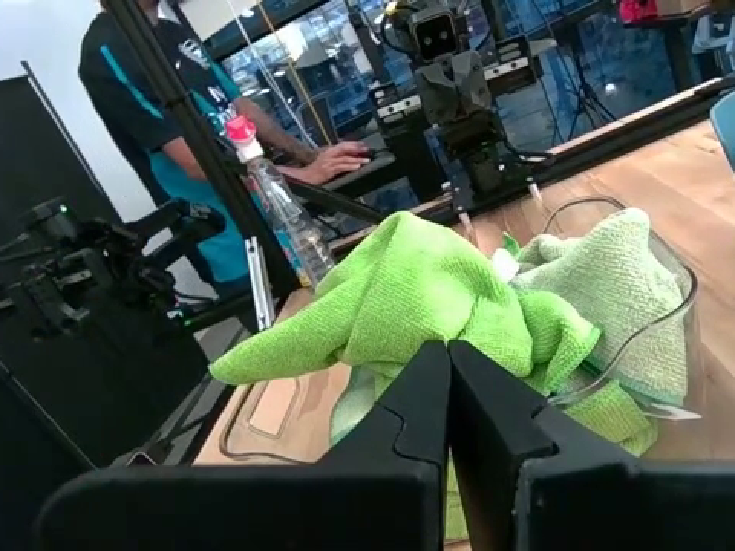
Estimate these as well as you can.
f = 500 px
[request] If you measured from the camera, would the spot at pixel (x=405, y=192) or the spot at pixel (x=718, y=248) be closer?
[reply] the spot at pixel (x=718, y=248)
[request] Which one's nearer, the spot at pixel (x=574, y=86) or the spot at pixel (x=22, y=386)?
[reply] the spot at pixel (x=22, y=386)
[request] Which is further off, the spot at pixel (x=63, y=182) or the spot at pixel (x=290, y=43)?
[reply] the spot at pixel (x=290, y=43)
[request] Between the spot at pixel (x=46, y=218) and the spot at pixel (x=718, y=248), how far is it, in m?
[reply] roughly 0.9 m
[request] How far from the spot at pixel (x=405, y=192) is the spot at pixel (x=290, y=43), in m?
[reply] roughly 2.7 m
